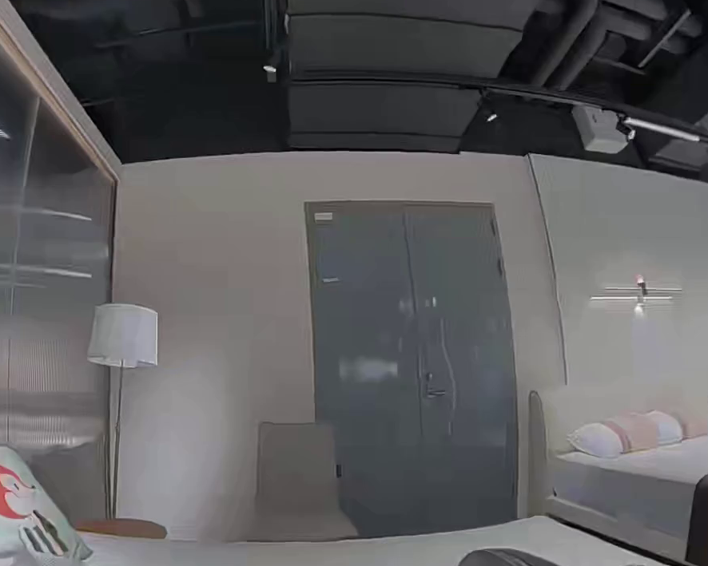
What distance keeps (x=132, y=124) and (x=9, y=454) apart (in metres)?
2.996

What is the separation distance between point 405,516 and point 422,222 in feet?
6.658

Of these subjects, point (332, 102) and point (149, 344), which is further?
point (332, 102)

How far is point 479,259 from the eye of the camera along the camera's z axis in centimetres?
331.7

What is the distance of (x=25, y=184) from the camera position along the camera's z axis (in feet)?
5.634

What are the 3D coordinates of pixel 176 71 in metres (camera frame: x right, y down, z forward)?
(-1.367, -1.825, 3.371)

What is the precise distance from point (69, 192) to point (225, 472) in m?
1.982

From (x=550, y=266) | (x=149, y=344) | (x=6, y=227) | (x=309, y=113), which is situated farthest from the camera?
(x=550, y=266)

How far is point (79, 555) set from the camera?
2.788 feet

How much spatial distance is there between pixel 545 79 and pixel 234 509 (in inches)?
160.47

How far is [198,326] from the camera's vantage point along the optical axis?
111.56 inches

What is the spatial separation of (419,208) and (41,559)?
3108mm

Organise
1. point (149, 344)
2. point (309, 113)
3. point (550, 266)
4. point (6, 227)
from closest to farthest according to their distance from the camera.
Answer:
point (6, 227)
point (149, 344)
point (309, 113)
point (550, 266)

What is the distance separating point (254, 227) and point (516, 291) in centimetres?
194.7

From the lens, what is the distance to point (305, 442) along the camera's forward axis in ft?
6.803

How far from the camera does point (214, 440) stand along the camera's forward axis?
2.646m

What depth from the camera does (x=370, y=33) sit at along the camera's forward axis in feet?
7.435

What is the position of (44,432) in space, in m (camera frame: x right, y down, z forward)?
(-1.434, 0.698, 1.701)

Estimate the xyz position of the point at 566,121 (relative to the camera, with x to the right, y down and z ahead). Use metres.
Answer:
(2.030, -1.486, 3.877)

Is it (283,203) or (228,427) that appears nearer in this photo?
(228,427)

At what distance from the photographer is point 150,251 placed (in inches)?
115.06

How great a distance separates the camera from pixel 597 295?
339.4 cm
